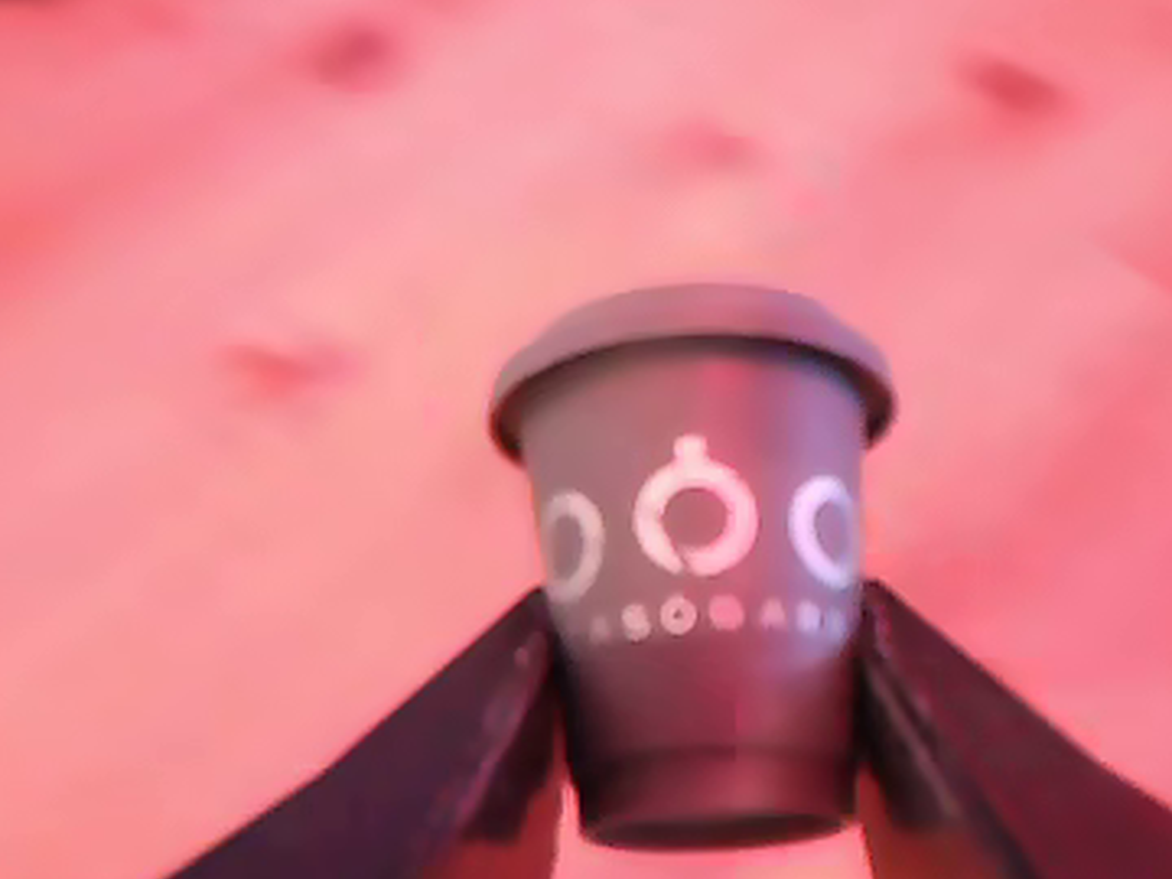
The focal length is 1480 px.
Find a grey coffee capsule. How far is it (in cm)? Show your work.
Position in the image: (685, 424)
Opposite edges: (691, 288), (691, 844)
Apparent size = 844 - 288 = 556 px
Physical size ≈ 4.0 cm
Distance = focal length × physical size / apparent size = 1480 × 4.0 / 556 = 10.6 cm
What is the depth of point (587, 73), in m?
0.52
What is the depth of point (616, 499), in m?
0.11
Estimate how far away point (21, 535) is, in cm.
39.0
